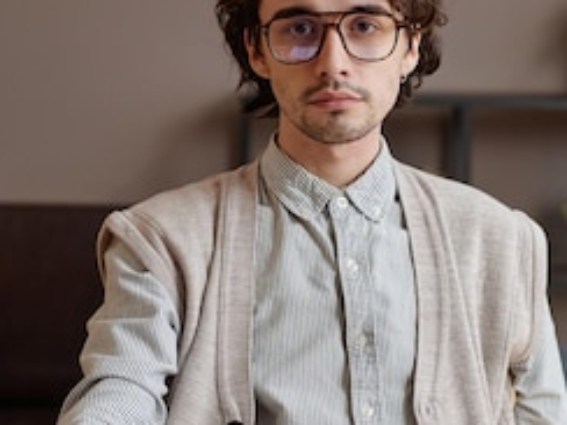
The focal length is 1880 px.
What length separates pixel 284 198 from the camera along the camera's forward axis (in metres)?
2.04

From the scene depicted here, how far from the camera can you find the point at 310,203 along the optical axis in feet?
6.67

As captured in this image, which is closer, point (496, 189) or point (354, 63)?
point (354, 63)

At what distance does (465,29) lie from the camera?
184 inches

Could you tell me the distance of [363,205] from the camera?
2.04 m

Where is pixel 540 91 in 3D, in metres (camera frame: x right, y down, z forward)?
(0.65, -0.30, 4.71)

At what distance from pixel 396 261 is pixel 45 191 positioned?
107 inches

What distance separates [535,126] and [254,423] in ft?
9.46

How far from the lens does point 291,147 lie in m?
2.04

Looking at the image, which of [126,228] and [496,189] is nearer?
[126,228]

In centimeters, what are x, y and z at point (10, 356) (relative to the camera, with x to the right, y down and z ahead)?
(-54, 29, 377)

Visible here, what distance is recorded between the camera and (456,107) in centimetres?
447

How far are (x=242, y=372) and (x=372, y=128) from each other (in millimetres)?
296

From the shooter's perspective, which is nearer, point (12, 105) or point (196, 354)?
point (196, 354)

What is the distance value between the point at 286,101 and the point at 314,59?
0.06 meters

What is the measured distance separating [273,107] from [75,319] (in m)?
1.69

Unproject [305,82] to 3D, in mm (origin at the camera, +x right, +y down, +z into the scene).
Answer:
(23, -136, 1958)

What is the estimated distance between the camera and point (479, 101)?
439cm

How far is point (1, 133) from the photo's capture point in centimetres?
464

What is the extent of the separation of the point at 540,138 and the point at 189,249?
2.83 meters

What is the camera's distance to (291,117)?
199 cm
